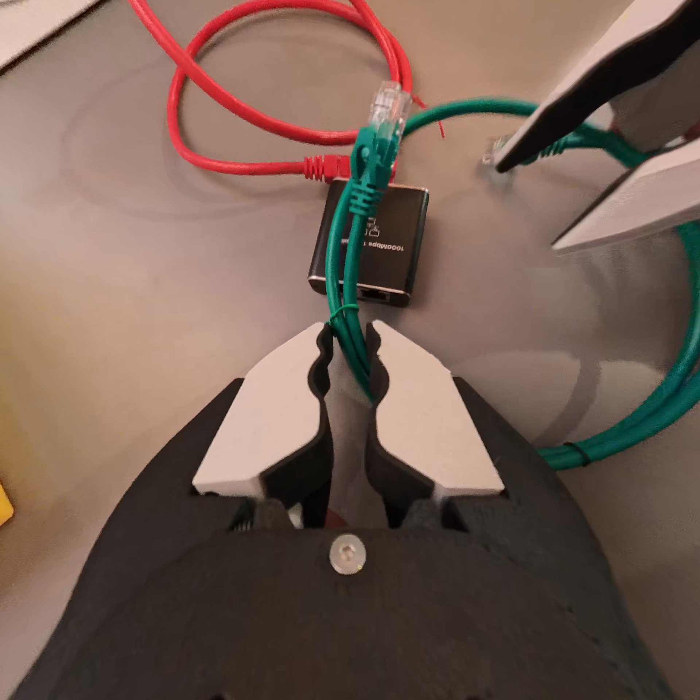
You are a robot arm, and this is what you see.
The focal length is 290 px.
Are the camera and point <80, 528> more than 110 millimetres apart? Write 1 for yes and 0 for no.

1

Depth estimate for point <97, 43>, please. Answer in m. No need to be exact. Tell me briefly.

Point <97, 43> lies at roughly 0.22 metres from the camera.

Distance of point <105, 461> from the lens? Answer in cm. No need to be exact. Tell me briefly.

The camera is separated from point <105, 461> by 16 centimetres.

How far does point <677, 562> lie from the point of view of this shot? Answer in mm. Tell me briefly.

The depth of point <677, 562> is 128 millimetres.

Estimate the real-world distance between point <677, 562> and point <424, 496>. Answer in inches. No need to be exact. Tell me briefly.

Between point <677, 562> and point <424, 496>, the distance is 6 inches.

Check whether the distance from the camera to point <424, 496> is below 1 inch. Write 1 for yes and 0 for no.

0

